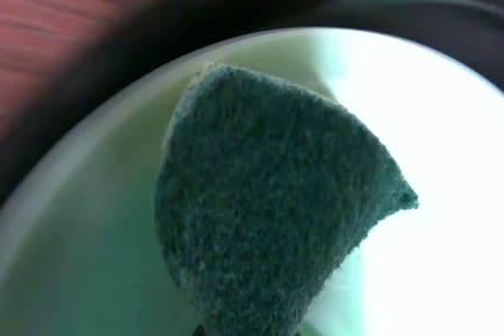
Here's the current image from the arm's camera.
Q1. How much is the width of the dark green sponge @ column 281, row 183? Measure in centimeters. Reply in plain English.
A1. Probably around 4.1 centimeters.

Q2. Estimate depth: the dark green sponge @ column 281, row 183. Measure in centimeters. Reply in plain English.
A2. Roughly 7.3 centimeters.

